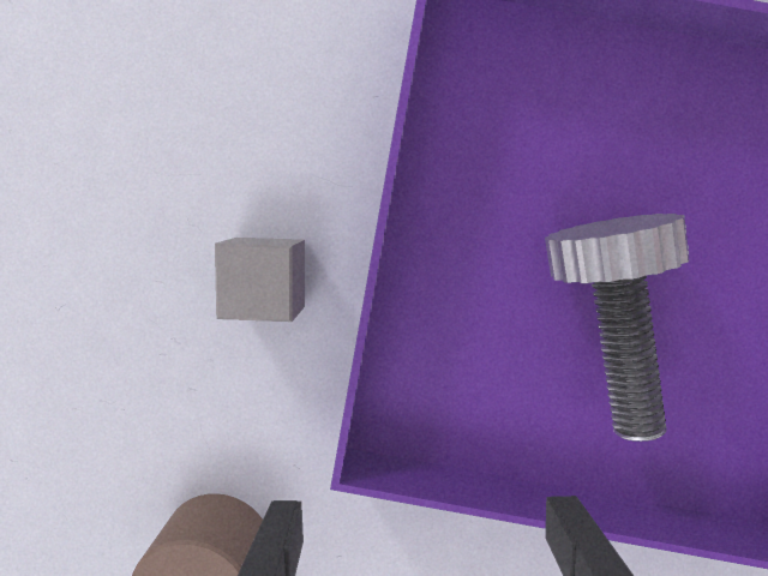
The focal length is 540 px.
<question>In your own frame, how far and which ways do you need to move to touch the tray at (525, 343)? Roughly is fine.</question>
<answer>Right by 5 cm; up by 4 cm; forward by 7 cm</answer>
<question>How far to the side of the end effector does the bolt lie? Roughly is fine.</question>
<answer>Right by 8 cm</answer>
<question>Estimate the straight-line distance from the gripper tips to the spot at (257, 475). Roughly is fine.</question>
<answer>11 cm</answer>
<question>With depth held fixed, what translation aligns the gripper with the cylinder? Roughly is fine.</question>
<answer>Left by 9 cm; down by 4 cm</answer>
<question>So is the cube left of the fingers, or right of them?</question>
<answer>Left</answer>
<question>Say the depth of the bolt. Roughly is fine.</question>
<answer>20 cm</answer>
